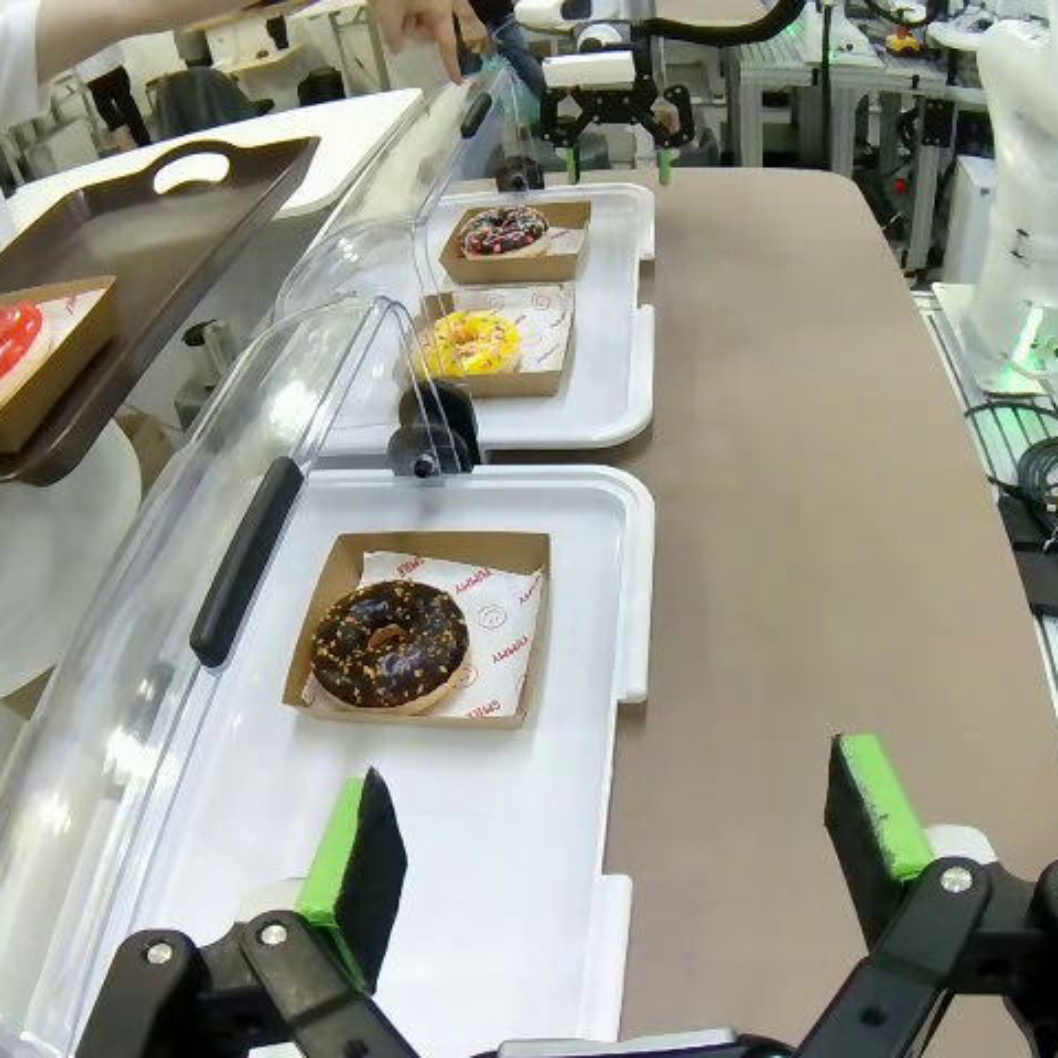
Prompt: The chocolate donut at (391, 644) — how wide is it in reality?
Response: 0.091m

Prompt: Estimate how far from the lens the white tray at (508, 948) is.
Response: 0.352m

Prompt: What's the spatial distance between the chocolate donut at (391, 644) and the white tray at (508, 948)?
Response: 0.183m

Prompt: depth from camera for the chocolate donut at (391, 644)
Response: 0.451m

